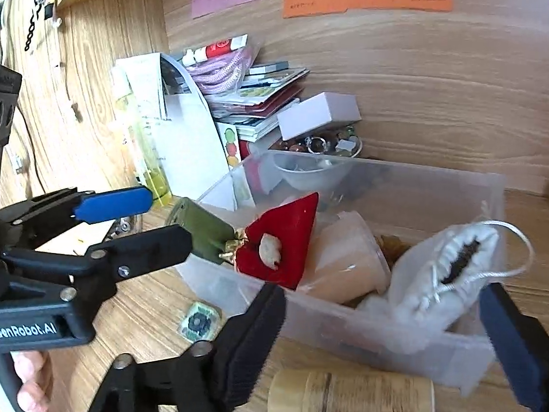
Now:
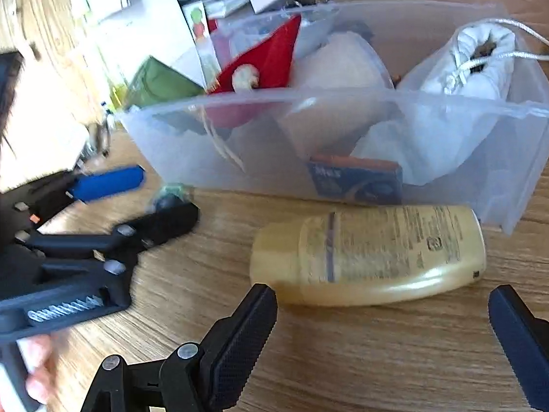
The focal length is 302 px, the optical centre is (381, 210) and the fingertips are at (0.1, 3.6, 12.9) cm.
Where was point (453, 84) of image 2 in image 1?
[428, 303]
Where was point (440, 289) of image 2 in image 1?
out of view
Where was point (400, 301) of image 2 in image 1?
out of view
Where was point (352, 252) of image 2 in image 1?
[340, 407]
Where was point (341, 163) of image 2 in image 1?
[339, 337]
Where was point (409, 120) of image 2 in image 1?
[393, 317]
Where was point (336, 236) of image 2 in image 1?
[330, 394]
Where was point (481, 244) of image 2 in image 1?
out of view
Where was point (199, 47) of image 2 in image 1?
[232, 167]
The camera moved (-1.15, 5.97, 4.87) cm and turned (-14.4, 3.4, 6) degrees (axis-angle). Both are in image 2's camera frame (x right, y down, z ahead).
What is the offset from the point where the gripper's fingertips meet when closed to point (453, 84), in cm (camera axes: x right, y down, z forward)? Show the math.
In image 1: (428, 303)
Lens distortion: too large to triangulate
Depth ≈ 11.7 cm
Right of the camera ≈ 3.1 cm
Down from the camera ≈ -5.4 cm
From the fingertips = (right, down, depth) - fingertips = (3.1, -5.4, 11.7) - (0.1, 3.6, 12.9) = (3.0, -9.0, -1.2) cm
If I closed now, would that point be between the fingertips? no
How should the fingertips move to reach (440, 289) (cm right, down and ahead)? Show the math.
In image 1: out of view, so can't triangulate
Depth ≈ 12.1 cm
Right of the camera ≈ 2.5 cm
Down from the camera ≈ 3.3 cm
From the fingertips = (right, down, depth) - fingertips = (2.5, 3.3, 12.1) - (0.1, 3.6, 12.9) = (2.4, -0.3, -0.8) cm
If I closed now, would that point be between the fingertips? maybe
